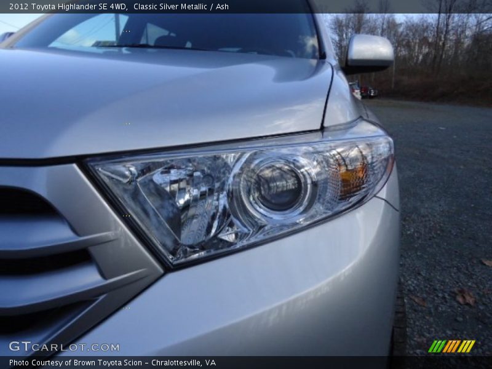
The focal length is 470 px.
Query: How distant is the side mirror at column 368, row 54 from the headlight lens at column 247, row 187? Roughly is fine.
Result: 110 cm
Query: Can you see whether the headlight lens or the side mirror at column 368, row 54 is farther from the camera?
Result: the side mirror
